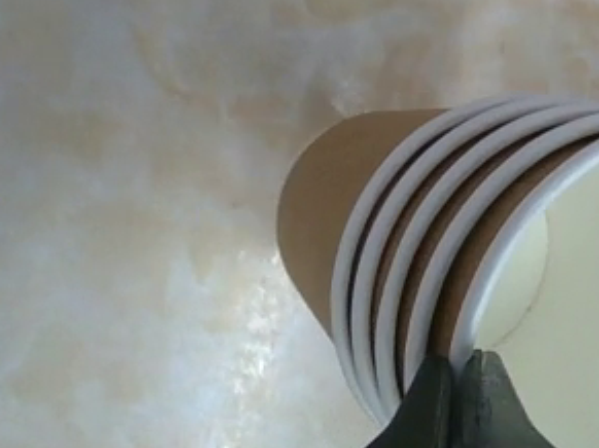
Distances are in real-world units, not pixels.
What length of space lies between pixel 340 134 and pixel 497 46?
81mm

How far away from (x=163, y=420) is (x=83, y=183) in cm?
8.6

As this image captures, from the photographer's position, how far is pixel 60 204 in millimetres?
284

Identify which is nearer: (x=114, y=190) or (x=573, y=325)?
(x=573, y=325)

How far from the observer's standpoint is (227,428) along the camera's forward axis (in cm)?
32.3

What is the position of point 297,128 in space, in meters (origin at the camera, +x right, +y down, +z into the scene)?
(0.001, -0.032, 0.306)

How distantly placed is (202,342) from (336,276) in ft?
0.428

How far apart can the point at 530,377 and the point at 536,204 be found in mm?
94

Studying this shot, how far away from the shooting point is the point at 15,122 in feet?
0.900

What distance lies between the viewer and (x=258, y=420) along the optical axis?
32.6 cm

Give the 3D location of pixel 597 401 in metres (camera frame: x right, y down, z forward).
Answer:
(0.071, 0.043, 0.204)

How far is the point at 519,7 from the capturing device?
0.327 metres

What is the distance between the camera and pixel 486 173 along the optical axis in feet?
0.533

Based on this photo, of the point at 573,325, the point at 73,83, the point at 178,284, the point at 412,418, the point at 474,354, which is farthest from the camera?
the point at 178,284

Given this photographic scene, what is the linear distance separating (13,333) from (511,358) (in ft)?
0.504

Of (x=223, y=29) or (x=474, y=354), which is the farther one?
(x=223, y=29)

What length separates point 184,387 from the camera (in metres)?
0.313

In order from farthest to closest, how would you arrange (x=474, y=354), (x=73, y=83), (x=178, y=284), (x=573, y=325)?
(x=178, y=284)
(x=73, y=83)
(x=573, y=325)
(x=474, y=354)

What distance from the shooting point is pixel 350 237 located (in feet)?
0.626

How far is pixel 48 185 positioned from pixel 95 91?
0.103ft

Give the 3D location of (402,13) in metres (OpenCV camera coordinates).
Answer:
(0.036, -0.073, 0.310)

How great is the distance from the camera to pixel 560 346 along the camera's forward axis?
21.9 centimetres
